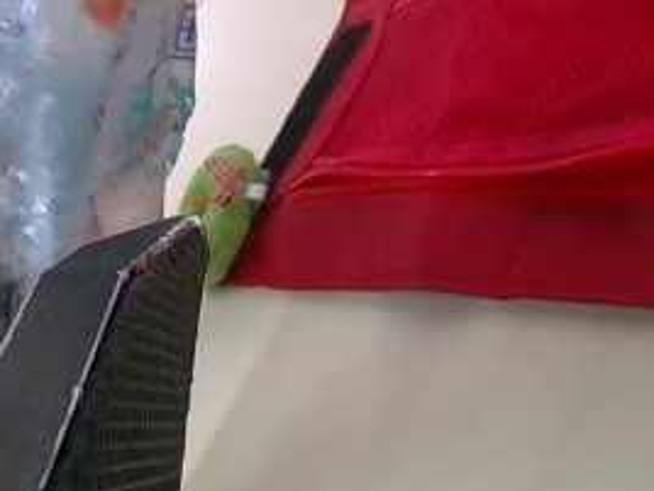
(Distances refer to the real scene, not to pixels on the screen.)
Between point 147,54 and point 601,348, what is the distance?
174 millimetres

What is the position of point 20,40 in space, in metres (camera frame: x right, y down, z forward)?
(-0.037, -0.025, 0.115)

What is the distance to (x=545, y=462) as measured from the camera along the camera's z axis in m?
0.25

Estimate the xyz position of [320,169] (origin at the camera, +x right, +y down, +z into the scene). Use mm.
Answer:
(-3, -33, 415)

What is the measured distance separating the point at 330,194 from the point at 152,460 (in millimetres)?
327

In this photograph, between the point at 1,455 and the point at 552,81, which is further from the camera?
the point at 552,81

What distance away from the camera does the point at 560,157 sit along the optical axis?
29.9cm

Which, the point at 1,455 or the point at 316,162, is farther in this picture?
the point at 316,162

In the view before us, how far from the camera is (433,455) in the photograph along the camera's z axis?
277 mm

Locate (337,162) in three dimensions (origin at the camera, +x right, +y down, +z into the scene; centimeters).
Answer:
(0.5, -3.6, 41.2)

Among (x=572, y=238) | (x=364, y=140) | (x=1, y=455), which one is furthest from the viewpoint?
(x=364, y=140)

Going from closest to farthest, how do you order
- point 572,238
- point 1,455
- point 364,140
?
1. point 1,455
2. point 572,238
3. point 364,140

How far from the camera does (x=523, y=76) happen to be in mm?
339

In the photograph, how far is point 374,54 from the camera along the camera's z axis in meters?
0.45

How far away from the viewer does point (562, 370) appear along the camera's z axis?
0.26 m

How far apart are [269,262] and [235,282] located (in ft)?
0.07

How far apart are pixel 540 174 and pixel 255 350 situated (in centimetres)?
13.8

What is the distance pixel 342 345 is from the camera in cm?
33.9

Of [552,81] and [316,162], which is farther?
[316,162]

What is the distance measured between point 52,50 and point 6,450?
0.07 metres

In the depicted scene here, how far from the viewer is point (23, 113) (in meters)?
0.12

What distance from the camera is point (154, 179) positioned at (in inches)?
5.37

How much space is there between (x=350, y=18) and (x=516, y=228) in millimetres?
238
